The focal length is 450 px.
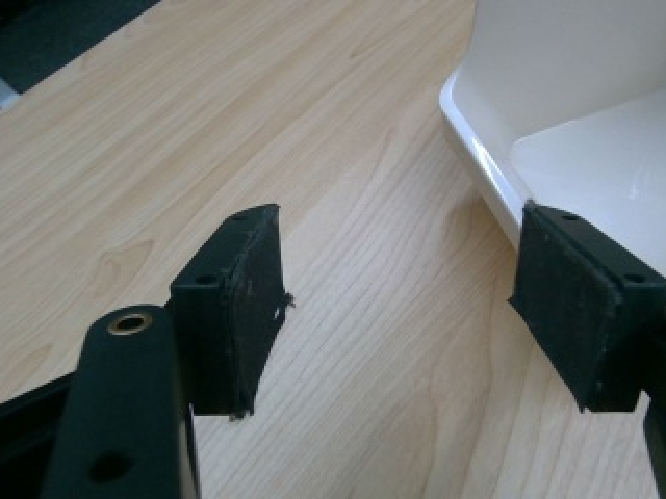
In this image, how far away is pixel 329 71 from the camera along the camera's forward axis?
0.304 m

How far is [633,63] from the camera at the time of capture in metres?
0.225

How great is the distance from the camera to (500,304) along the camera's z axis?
198 mm

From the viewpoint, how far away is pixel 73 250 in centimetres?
26.1

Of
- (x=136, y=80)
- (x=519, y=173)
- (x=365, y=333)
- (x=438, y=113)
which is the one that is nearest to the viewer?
(x=365, y=333)

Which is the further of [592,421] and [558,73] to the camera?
[558,73]

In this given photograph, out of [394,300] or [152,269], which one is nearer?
[394,300]

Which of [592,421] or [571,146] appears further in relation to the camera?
[571,146]

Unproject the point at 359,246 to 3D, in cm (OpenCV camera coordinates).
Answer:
(1.4, -0.2, 22.8)

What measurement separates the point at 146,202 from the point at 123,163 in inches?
1.63

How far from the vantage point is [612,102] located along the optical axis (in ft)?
0.793

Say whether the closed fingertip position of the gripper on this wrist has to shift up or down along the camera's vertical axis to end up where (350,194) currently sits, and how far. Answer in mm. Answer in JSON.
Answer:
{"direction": "up", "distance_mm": 37}

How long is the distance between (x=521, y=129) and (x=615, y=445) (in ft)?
0.528

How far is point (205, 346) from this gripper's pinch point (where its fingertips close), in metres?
0.054

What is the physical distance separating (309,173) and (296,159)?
1.5cm

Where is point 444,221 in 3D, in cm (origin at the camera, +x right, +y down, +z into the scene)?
(5.7, -1.4, 22.7)

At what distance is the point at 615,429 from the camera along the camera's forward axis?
0.536ft

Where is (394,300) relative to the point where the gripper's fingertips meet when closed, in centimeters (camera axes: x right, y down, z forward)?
(0.9, 1.7, 9.8)

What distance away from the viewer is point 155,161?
0.288 metres

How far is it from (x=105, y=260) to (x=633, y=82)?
30.6 cm

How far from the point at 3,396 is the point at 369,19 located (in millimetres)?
316

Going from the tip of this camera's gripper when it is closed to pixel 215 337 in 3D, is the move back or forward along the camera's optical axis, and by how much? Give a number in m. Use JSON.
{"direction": "back", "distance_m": 0.033}

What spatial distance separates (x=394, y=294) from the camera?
211 mm

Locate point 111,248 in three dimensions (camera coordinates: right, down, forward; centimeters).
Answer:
(-12.1, -0.1, 25.7)

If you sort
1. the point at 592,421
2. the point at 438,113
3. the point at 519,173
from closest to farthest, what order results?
the point at 592,421 < the point at 519,173 < the point at 438,113

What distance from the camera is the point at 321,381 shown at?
0.195 meters
